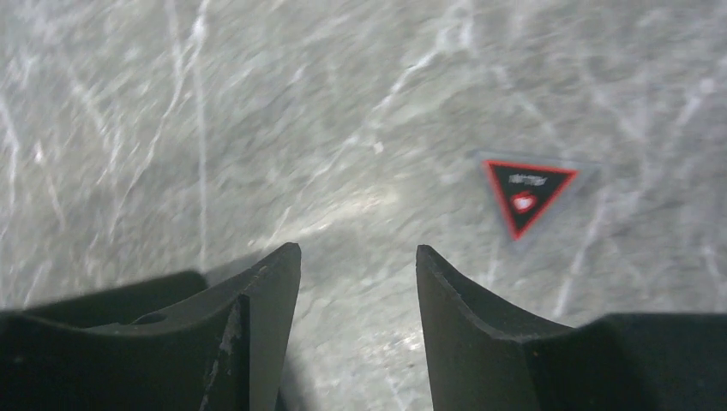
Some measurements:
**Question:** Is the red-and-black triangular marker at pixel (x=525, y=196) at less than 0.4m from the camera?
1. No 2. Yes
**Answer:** 2

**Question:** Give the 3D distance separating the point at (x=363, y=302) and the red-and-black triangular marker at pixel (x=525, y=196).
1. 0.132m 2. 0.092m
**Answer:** 1

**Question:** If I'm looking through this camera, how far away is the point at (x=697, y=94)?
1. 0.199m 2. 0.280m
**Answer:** 1

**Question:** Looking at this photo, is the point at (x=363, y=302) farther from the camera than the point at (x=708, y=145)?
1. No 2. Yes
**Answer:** 2

